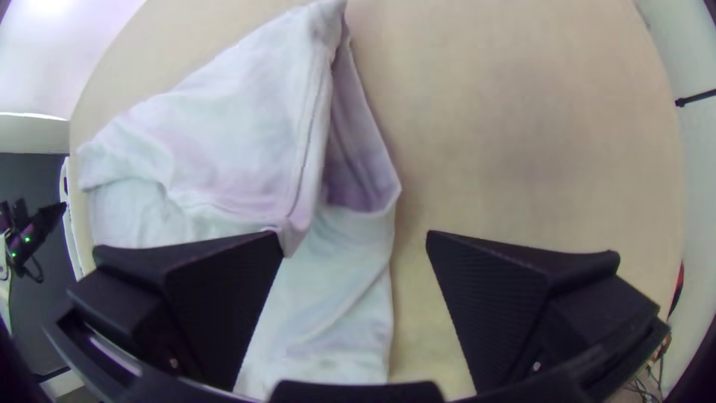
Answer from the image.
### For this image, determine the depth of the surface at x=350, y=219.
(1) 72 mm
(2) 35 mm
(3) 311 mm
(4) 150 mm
(4) 150 mm

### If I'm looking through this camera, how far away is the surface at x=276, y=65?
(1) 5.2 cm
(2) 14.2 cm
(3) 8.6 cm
(2) 14.2 cm

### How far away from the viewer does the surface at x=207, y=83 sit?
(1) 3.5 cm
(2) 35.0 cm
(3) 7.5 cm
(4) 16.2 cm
(4) 16.2 cm

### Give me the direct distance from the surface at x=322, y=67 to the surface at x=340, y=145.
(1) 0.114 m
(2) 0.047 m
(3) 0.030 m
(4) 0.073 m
(2) 0.047 m

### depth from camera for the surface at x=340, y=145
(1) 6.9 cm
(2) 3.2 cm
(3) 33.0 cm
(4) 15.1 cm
(4) 15.1 cm

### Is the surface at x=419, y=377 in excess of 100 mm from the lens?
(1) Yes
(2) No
(1) Yes

